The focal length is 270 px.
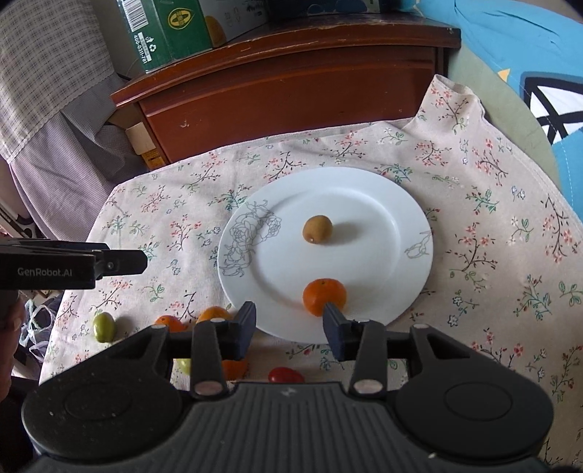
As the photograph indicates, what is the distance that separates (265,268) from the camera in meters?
0.26

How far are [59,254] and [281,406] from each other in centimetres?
14.7

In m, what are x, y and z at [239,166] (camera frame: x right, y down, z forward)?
(-0.068, -0.109, 0.363)

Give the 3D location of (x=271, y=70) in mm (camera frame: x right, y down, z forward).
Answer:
(-22, -225, 298)

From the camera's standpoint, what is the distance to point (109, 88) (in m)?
0.47

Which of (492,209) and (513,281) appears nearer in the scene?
(513,281)

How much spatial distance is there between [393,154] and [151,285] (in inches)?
13.32

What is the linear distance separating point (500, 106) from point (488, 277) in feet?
0.58

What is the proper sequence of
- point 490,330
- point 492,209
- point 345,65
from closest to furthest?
point 490,330 → point 492,209 → point 345,65

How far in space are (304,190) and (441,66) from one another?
0.882 ft

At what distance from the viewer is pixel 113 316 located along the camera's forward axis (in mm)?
262

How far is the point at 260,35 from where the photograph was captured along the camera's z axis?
0.27m

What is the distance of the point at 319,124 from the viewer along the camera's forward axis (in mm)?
368

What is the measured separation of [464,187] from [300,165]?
204 mm

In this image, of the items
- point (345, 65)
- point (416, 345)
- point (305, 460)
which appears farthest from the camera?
point (345, 65)

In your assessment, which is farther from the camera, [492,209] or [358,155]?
[358,155]

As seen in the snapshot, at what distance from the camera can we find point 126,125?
0.50 meters

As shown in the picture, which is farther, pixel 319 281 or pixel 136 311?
pixel 136 311

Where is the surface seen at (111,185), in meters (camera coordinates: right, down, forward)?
(-0.407, -0.137, 0.519)

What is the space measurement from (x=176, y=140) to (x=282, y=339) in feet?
1.13

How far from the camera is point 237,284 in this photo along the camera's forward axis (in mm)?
241

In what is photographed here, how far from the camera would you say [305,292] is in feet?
0.68

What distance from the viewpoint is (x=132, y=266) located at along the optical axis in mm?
183
